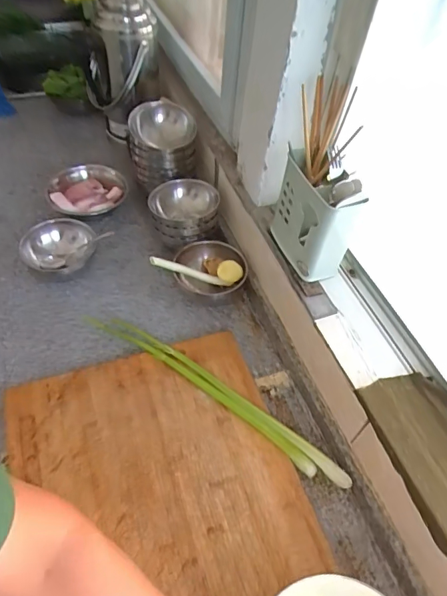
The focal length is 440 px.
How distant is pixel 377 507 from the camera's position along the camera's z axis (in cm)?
62.6

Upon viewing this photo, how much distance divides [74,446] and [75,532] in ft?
1.09

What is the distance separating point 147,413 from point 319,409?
27.8cm

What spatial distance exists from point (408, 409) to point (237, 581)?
31.6cm

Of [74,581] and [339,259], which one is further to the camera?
[339,259]

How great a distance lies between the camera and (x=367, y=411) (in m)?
0.60

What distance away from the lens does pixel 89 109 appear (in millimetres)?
1272

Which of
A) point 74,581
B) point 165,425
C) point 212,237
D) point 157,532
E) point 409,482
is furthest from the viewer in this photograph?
point 212,237

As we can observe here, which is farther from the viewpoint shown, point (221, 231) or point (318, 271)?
point (221, 231)

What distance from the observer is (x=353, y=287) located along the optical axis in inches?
28.40

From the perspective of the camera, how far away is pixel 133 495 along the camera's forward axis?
0.63m

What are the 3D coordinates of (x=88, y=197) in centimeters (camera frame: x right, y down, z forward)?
(-31.4, -23.3, 103.0)

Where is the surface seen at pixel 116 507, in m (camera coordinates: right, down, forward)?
(-0.148, 0.290, 0.615)

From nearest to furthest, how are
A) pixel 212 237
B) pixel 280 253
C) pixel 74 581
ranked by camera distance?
pixel 74 581, pixel 280 253, pixel 212 237

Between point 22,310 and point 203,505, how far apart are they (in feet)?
1.68

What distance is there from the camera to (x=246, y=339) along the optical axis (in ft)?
2.85

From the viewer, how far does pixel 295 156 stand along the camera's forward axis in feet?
2.23

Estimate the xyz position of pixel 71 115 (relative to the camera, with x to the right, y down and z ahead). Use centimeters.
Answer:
(-46.7, -56.1, 136.0)

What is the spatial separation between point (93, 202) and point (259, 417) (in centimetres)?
61.6

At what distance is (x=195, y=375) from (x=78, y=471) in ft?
0.75

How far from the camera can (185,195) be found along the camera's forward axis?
95.7 centimetres

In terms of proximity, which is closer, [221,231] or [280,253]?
[280,253]

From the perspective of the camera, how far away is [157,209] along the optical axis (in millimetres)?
894
